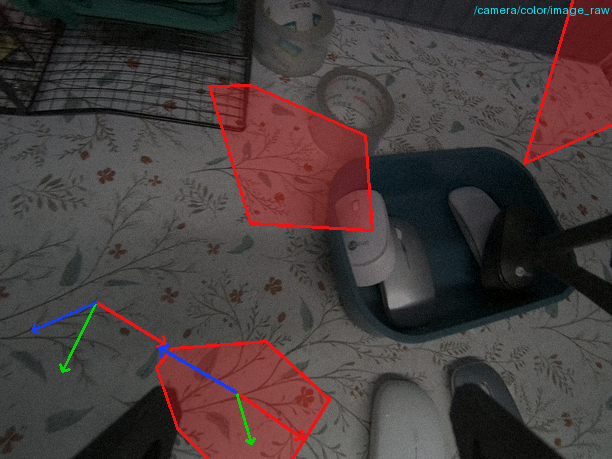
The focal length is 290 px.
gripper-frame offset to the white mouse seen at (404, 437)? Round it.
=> 7 centimetres right / 15 centimetres down / 7 centimetres forward
